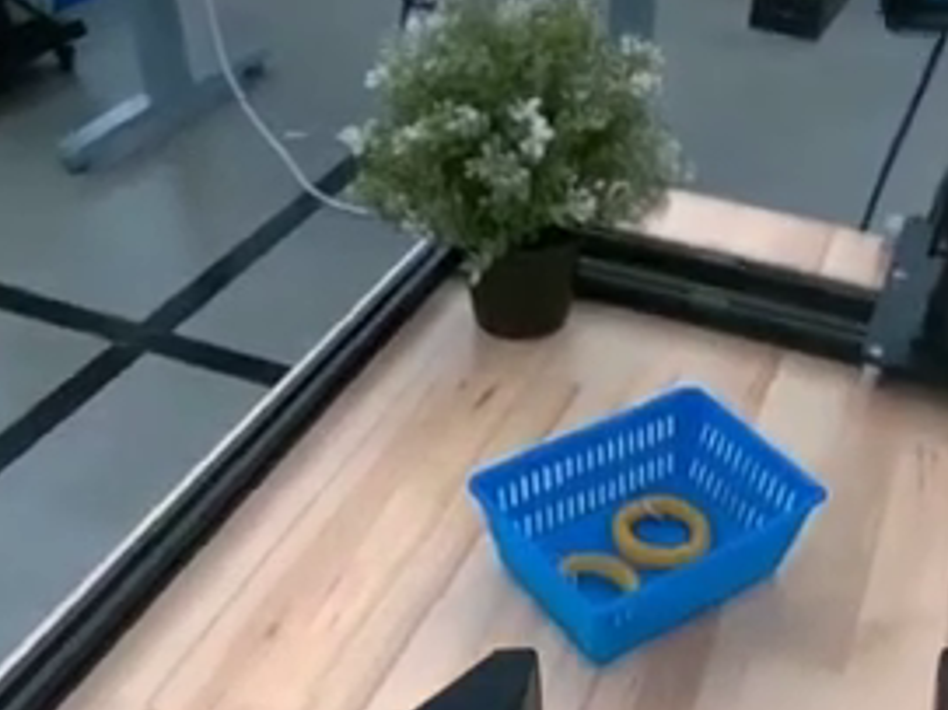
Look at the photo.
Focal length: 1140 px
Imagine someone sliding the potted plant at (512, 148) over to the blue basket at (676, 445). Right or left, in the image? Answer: right
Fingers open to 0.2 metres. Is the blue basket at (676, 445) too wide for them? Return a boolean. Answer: false
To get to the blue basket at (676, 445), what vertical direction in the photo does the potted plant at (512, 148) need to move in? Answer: down
